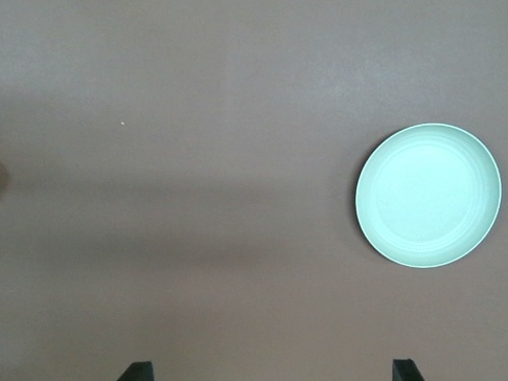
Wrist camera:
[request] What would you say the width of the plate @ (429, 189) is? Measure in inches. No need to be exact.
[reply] The true width of the plate @ (429, 189) is 9 in.
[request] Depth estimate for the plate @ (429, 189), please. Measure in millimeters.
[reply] The z-distance from the camera to the plate @ (429, 189) is 632 mm.
